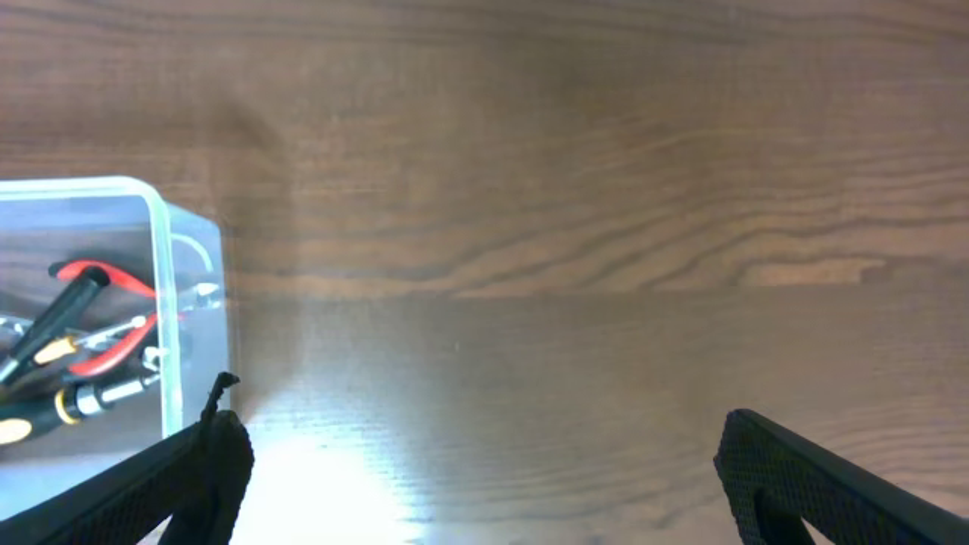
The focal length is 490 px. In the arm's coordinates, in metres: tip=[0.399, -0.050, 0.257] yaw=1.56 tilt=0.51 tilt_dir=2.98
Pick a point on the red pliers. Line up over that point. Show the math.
Red pliers: pixel (65, 271)
Where the gripper would land: (450, 345)
Gap right in the image ≈ -0.268 m
Gap up in the image ≈ 0.048 m
Image right, in the arm's axes = (cos(yaw), sin(yaw)) = (cos(1.56), sin(1.56)) = (0.011, 1.000)
Image up, in the arm's axes = (-sin(yaw), cos(yaw)) = (-1.000, 0.011)
Move = gap right × image right + gap up × image up = -0.268 × (0.011, 1.000) + 0.048 × (-1.000, 0.011) = (-0.051, -0.267) m
New position = tip + move = (0.399, -0.050) + (-0.051, -0.267) = (0.348, -0.317) m
Distance to move = √((-0.051)² + (-0.267)²) = 0.272 m
Lined up to begin with (within 0.02 m)? 0.272 ≥ 0.02, so no
